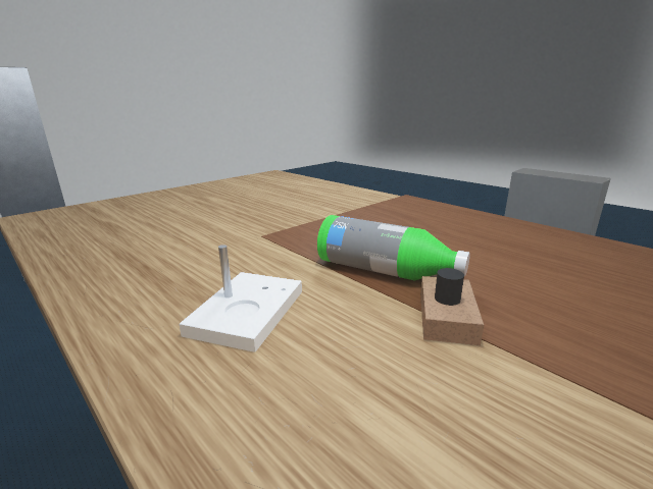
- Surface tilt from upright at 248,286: 90 deg
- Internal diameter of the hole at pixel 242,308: 38 mm
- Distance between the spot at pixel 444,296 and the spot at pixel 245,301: 220 mm
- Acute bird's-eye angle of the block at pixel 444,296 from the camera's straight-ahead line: 12 deg
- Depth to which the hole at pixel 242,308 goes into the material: 5 mm
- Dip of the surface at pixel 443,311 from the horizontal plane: 0 deg
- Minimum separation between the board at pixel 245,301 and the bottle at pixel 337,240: 71 mm
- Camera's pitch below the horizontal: 22 deg
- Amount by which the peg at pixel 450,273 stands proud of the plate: 31 mm
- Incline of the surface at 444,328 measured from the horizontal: 90 deg
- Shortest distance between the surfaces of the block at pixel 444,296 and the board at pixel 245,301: 148 mm
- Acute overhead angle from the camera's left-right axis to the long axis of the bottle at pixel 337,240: 29 deg
